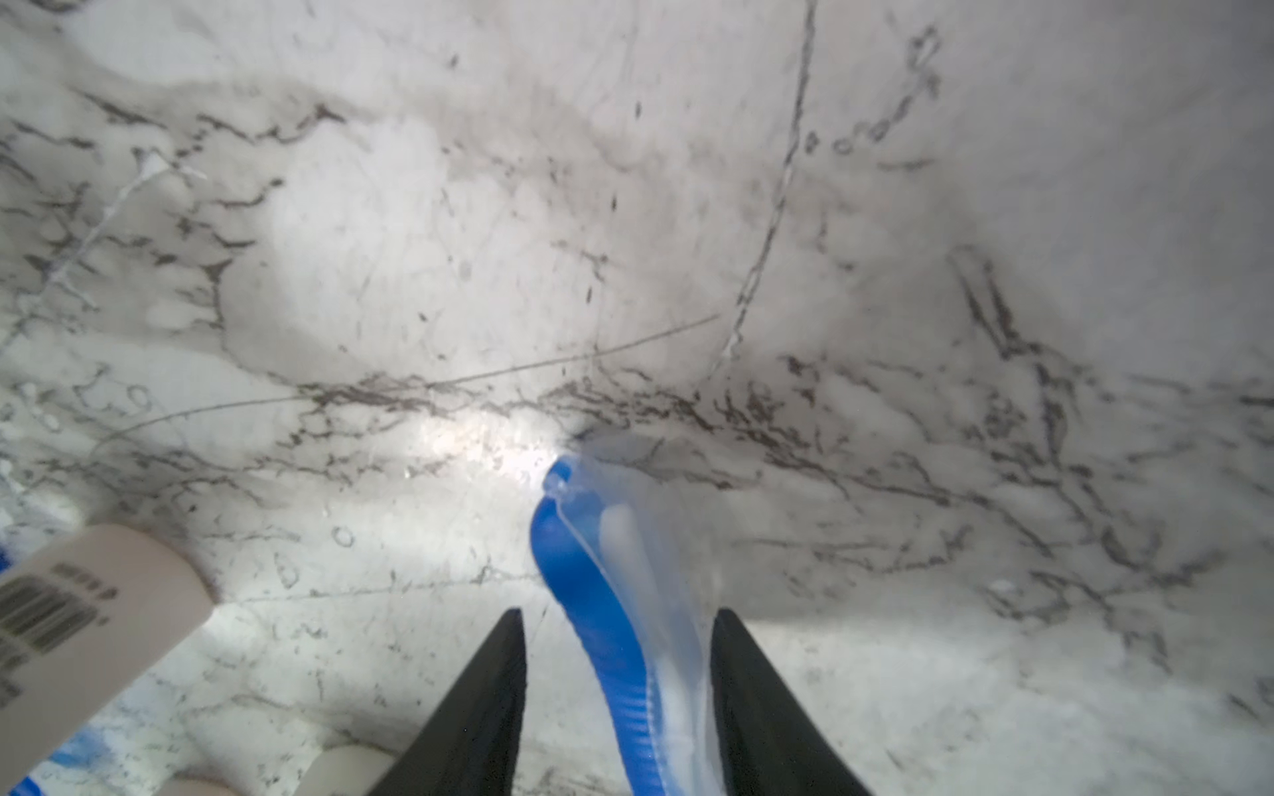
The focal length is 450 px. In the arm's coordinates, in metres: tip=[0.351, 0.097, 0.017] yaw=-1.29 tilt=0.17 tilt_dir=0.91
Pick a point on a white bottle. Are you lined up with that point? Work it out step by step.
White bottle: at (103, 601)
Going straight down, the gripper lands at: (628, 599)
Offset right in the picture ≈ -0.118 m
Offset up in the picture ≈ 0.001 m
Picture right, in the arm's axes = (cos(yaw), sin(yaw)) = (cos(-1.29), sin(-1.29)) = (0.277, -0.961)
Picture up, in the arm's axes = (-sin(yaw), cos(yaw)) = (0.961, 0.277)
Move = offset right · picture right + offset up · picture up = -0.118 · (0.277, -0.961) + 0.001 · (0.961, 0.277) = (-0.032, 0.114) m
Goal = tip + move = (0.351, 0.097) + (-0.032, 0.114) = (0.319, 0.211) m
Length of the move = √((-0.032)² + 0.114²) = 0.118 m
Lined up (within 0.02 m)? 0.118 ≥ 0.02, so no
